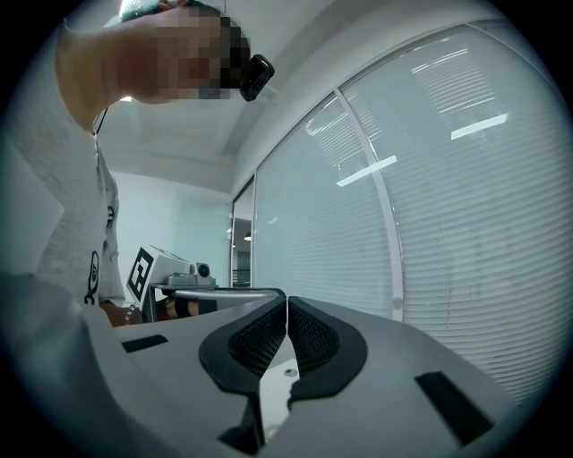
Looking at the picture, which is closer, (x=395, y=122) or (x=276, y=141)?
(x=395, y=122)

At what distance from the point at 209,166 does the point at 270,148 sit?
4.769 ft

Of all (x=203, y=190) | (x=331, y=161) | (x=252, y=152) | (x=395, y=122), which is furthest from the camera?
(x=203, y=190)

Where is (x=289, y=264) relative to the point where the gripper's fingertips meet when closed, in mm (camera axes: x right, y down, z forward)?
(24, 152, 628)

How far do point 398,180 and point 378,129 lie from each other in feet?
0.84

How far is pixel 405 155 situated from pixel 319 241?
0.48 meters

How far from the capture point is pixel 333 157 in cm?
60.1

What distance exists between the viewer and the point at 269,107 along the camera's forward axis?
4.520ft

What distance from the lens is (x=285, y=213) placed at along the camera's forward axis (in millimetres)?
835

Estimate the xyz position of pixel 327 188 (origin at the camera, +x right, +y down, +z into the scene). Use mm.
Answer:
(191, -185, 610)

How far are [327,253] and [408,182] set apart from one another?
0.41 m

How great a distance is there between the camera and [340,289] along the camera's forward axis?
1.577 feet

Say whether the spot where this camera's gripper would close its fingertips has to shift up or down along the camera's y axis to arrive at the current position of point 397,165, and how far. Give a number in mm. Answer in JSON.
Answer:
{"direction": "up", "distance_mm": 274}

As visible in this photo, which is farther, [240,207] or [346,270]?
[240,207]

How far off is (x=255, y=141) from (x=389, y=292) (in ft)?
6.19

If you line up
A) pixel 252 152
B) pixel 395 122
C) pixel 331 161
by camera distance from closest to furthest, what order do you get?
pixel 395 122, pixel 331 161, pixel 252 152

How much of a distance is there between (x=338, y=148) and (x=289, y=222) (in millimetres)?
476

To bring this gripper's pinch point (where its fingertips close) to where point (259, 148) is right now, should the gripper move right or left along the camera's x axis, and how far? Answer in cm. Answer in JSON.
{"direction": "left", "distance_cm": 30.1}

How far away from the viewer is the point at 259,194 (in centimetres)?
116.6

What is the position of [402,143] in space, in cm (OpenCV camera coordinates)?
(42.1, -30.6, 35.3)

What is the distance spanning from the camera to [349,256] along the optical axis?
0.48 meters

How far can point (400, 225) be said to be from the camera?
1.163 feet

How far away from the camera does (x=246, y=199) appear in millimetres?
1796

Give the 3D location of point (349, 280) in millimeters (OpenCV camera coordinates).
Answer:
(235, 198, 460)

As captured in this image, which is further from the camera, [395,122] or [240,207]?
[240,207]

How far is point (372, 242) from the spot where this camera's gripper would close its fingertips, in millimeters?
436

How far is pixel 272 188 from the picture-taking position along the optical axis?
1001 millimetres
